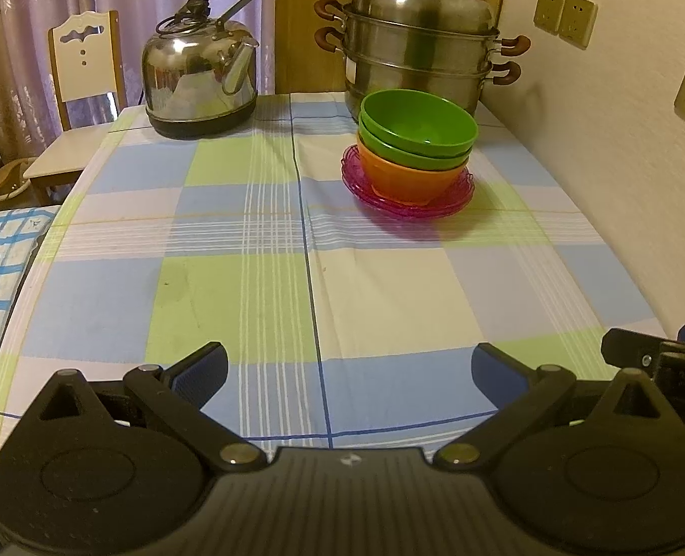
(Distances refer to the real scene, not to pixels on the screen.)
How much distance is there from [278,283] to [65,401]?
0.339 meters

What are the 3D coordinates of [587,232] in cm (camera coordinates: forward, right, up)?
(50.3, 39.0, 6.8)

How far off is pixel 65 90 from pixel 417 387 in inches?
72.92

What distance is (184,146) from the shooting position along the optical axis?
59.0 cm

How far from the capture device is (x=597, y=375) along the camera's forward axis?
337 millimetres

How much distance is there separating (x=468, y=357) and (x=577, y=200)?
1.337 ft

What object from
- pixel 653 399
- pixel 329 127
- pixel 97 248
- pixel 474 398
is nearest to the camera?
pixel 653 399

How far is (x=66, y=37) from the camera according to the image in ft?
3.390

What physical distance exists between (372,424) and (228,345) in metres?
0.157

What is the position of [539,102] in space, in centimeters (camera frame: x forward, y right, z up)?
(61.3, 39.4, 34.5)

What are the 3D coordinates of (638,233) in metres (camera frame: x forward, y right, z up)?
(0.422, 0.436, 0.058)

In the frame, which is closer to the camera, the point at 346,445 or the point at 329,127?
the point at 346,445

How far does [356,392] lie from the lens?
0.331 m

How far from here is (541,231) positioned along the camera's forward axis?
1.622 feet

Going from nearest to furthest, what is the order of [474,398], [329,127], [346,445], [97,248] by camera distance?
[346,445]
[474,398]
[97,248]
[329,127]

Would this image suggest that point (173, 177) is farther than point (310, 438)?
Yes

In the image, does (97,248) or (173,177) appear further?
(173,177)

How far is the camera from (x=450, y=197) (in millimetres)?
467

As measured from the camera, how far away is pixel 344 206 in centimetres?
50.6

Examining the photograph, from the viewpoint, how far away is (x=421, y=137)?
0.489m

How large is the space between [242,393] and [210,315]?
0.318ft

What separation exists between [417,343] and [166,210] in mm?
375

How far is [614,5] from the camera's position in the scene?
1.128ft
